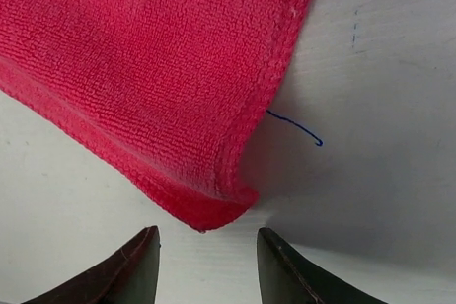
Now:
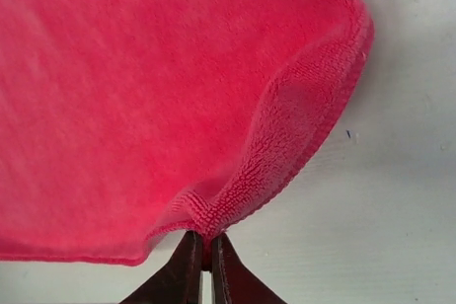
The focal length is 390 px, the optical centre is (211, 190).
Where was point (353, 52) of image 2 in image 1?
moved
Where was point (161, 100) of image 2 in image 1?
out of view
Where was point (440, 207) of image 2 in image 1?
out of view
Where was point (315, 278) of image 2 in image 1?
out of view
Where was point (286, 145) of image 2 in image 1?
moved
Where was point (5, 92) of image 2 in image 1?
out of view
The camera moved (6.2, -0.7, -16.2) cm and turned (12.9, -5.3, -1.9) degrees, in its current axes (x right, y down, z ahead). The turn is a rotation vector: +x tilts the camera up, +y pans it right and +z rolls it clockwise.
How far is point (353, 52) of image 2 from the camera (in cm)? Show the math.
Match in image 1: it moved, so can't triangulate
Depth by eye ≈ 16.5 cm
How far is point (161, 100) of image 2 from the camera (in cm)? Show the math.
Match in image 1: out of view, so can't triangulate
Depth by eye ≈ 24.6 cm
